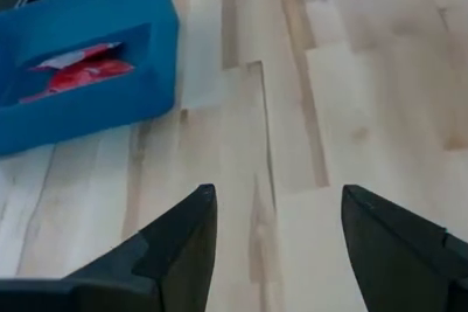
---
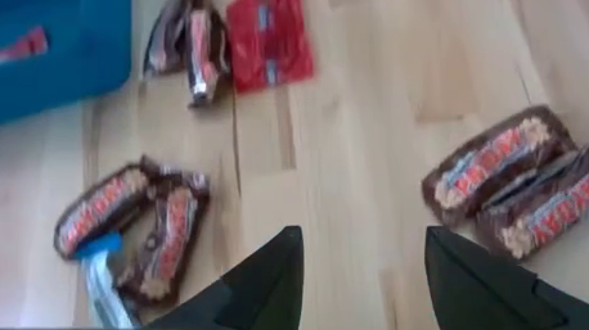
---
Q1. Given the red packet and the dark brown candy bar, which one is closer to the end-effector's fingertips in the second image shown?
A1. the dark brown candy bar

